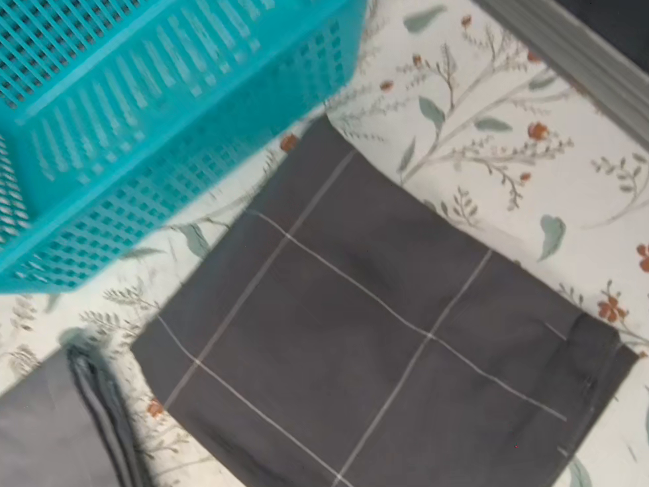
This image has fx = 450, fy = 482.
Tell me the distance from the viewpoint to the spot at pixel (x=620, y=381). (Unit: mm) 234mm
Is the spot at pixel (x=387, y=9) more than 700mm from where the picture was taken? no
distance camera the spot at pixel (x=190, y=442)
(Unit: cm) 28.7cm
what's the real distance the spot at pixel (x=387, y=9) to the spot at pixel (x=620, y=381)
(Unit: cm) 29.6cm
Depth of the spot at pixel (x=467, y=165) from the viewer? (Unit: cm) 31.5cm
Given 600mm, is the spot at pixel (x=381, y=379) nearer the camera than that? yes
